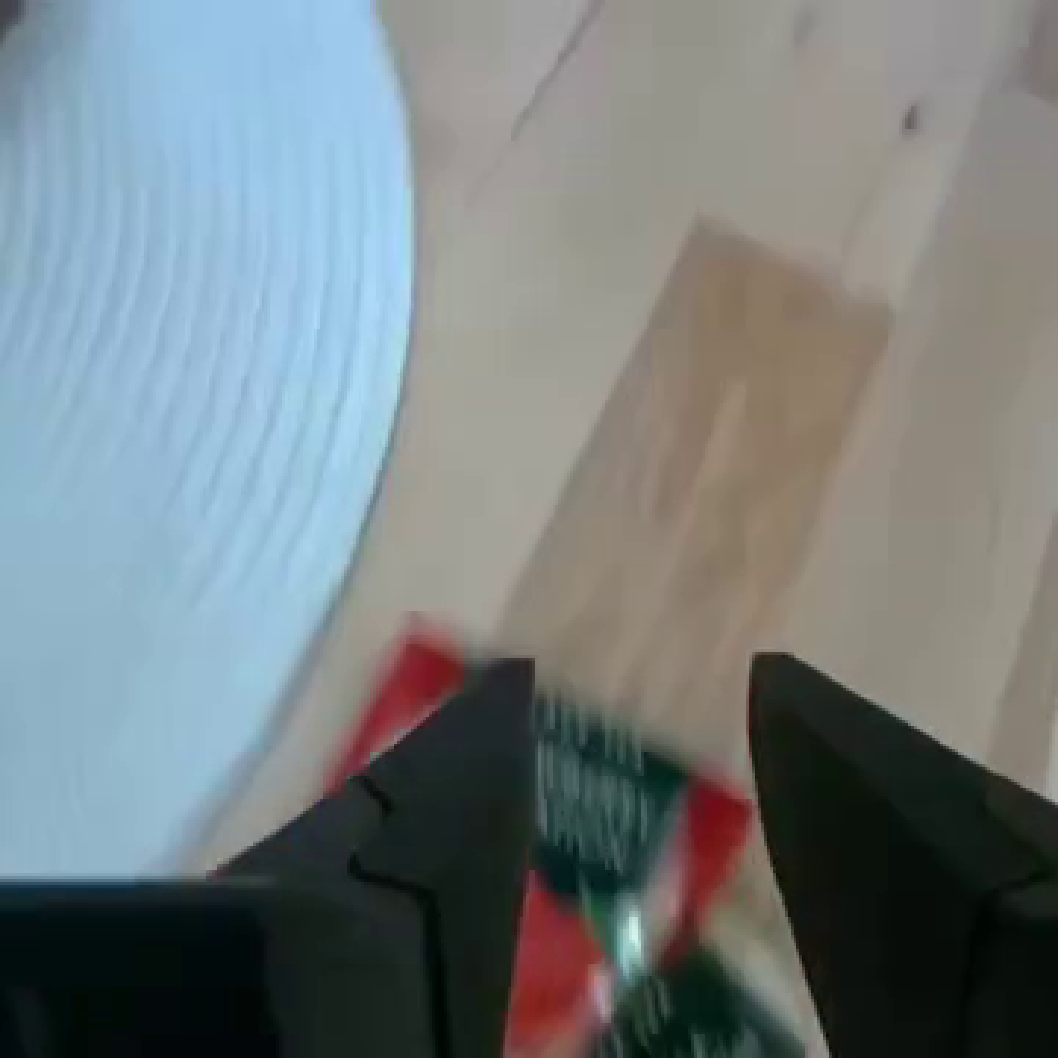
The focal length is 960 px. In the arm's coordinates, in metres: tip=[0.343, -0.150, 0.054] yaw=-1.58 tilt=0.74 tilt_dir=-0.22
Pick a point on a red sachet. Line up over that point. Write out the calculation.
Red sachet: pixel (603, 809)
Going straight down, the gripper lands at: (570, 768)
Gap right in the picture ≈ 0.006 m
Gap up in the picture ≈ -0.007 m
Picture right, in the arm's axes = (cos(yaw), sin(yaw)) = (cos(-1.58), sin(-1.58)) = (-0.009, -1.000)
Picture up, in the arm's axes = (-sin(yaw), cos(yaw)) = (1.000, -0.009)
Move = gap right × picture right + gap up × picture up = 0.006 × (-0.009, -1.000) + (-0.007) × (1.000, -0.009) = (-0.007, -0.006) m
Goal = tip + move = (0.343, -0.150) + (-0.007, -0.006) = (0.336, -0.156) m
Length of the move = √((-0.007)² + (-0.006)²) = 0.009 m
Lined up to begin with (within 0.02 m)? 0.009 < 0.02, so yes
